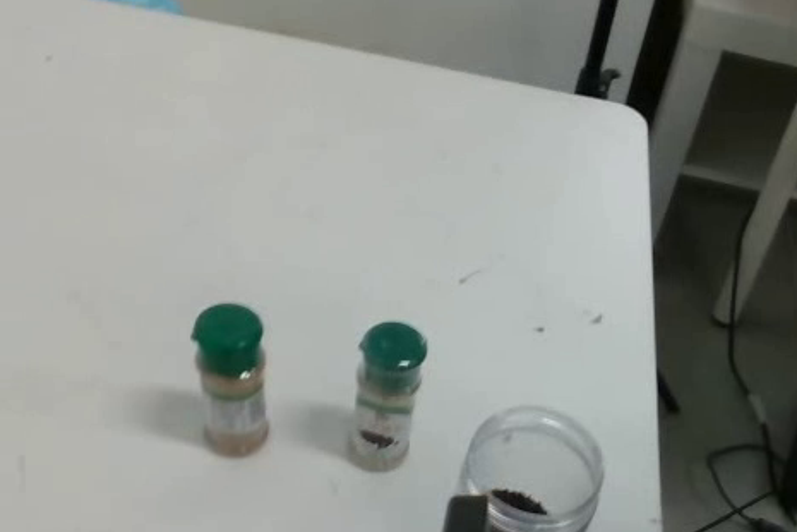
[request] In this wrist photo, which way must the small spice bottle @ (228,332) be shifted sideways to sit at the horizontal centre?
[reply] Right.
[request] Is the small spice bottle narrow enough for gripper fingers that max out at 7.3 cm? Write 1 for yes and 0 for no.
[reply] 1
